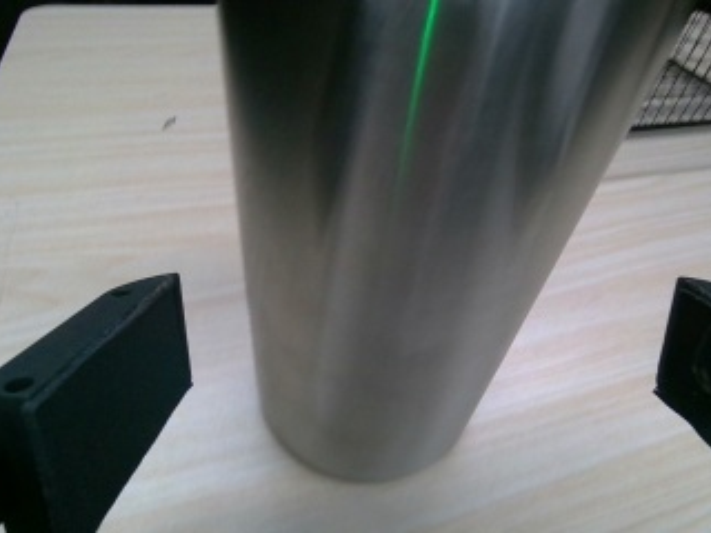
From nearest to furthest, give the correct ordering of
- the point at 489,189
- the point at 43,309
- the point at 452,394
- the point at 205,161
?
the point at 489,189 → the point at 452,394 → the point at 43,309 → the point at 205,161

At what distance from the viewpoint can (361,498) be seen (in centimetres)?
16.7

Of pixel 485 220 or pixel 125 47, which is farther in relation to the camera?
pixel 125 47

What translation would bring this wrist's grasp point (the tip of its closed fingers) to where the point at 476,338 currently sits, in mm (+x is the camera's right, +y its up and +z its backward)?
(15, -12, -11)

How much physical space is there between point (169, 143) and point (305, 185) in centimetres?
24.6

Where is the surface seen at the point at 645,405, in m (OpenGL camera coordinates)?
(0.125, -0.060, -0.200)

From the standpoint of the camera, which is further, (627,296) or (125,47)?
(125,47)

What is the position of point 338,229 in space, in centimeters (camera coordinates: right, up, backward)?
(-0.3, 0.7, -9.8)

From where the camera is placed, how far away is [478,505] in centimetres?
16.7

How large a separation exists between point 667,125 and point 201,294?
0.380m

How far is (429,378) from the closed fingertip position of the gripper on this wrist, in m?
0.030

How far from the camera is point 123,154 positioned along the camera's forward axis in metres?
0.296

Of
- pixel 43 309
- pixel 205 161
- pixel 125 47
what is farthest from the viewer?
pixel 125 47

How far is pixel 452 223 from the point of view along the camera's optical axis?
0.308 feet

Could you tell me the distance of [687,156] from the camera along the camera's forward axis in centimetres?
35.3

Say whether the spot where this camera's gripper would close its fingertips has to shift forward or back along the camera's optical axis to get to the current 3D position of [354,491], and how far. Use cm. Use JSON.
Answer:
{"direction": "forward", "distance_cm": 5.7}

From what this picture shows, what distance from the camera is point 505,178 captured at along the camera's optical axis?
0.089 metres

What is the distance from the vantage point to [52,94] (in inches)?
13.19

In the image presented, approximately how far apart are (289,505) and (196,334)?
83mm

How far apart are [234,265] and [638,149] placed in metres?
0.310

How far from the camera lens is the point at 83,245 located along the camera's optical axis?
24.0cm

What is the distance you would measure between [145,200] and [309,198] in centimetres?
20.1

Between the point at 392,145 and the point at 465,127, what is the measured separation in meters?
0.013

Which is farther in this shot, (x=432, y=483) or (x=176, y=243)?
(x=176, y=243)

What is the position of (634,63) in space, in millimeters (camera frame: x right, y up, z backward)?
(48, 35, -81)

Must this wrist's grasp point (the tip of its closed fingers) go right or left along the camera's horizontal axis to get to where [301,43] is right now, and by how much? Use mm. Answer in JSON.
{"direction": "left", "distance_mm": 25}

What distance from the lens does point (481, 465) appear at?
177 millimetres
